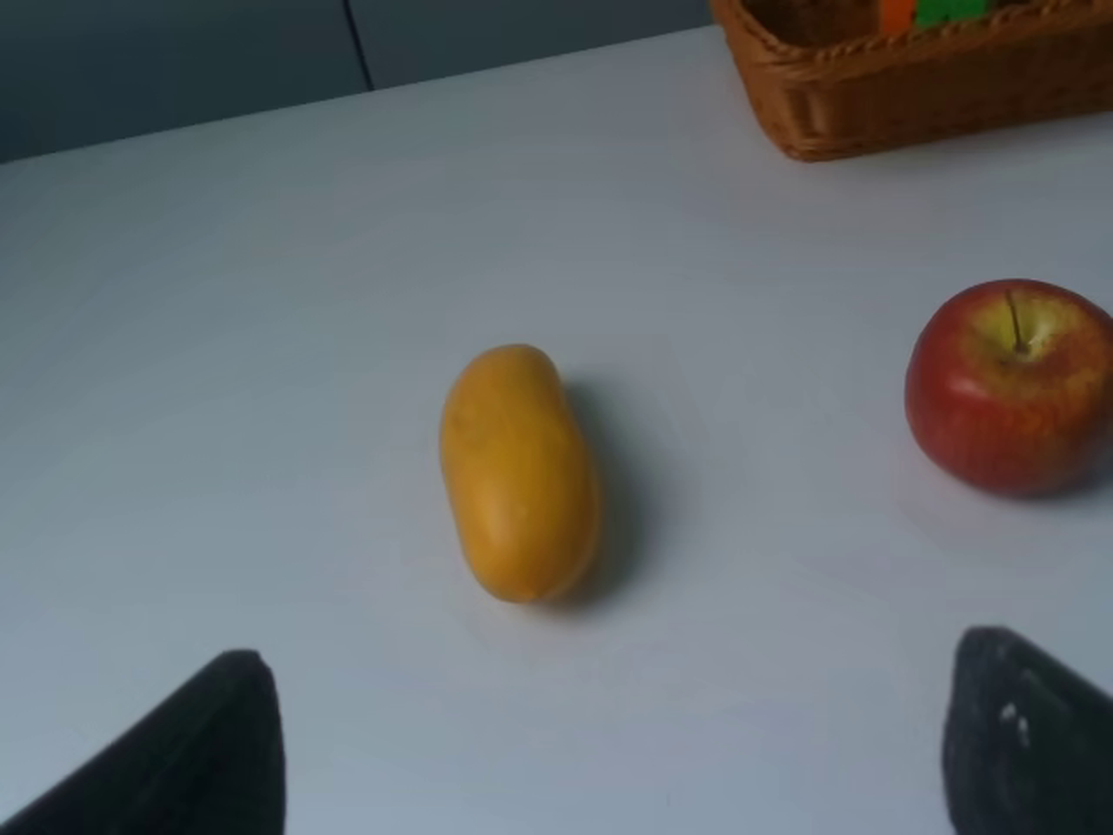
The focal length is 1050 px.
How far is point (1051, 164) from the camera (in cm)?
56.7
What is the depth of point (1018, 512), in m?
0.433
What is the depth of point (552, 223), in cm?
57.4
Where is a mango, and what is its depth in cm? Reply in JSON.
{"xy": [517, 470], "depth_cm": 40.2}
